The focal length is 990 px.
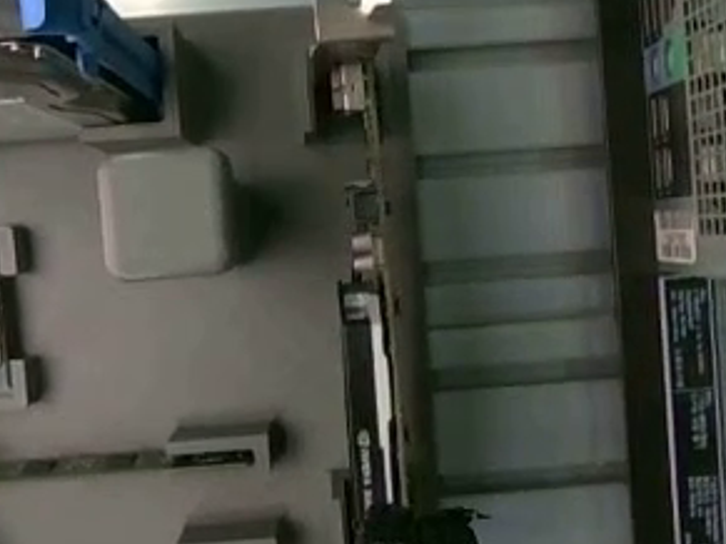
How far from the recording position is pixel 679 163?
0.320 metres

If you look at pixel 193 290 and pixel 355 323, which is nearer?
pixel 355 323

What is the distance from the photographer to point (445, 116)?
1.191 ft

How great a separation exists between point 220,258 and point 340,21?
6.5 centimetres

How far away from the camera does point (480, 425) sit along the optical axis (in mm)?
368

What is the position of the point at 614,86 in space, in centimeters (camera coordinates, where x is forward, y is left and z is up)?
(34.6, -8.9, 6.6)

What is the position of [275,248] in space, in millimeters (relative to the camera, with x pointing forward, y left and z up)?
(361, 32, 9)

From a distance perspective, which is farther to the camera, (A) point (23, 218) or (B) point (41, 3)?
(A) point (23, 218)

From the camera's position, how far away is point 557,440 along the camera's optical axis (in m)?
0.367

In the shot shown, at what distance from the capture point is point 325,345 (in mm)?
362

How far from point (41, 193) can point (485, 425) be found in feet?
0.604

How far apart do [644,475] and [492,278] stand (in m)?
0.089

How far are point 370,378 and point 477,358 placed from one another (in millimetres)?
91

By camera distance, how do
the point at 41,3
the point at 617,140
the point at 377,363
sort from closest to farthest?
the point at 41,3 < the point at 377,363 < the point at 617,140

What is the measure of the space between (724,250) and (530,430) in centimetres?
11.1

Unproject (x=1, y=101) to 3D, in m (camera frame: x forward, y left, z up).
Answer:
(0.253, 0.094, 0.044)

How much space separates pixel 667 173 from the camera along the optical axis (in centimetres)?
33.4

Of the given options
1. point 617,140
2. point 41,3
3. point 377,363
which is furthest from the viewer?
point 617,140

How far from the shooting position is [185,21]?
1.175 feet

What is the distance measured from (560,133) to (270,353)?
13.4cm

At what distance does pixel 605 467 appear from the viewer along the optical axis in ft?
1.205

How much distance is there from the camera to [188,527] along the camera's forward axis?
1.183 feet
